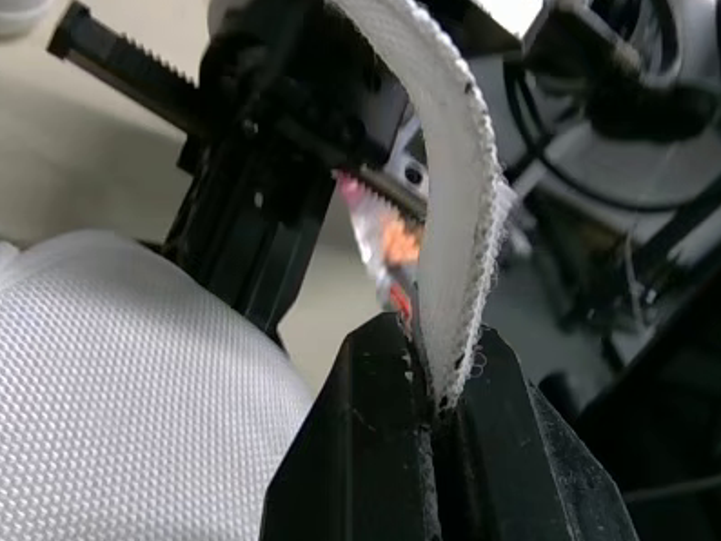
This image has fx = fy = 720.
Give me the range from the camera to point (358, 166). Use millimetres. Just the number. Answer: 179
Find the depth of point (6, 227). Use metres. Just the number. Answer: 0.202
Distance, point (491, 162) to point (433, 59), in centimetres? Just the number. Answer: 1.1
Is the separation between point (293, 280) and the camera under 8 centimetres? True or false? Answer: False
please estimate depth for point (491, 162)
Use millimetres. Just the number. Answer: 68
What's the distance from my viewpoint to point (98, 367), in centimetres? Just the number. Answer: 11.4
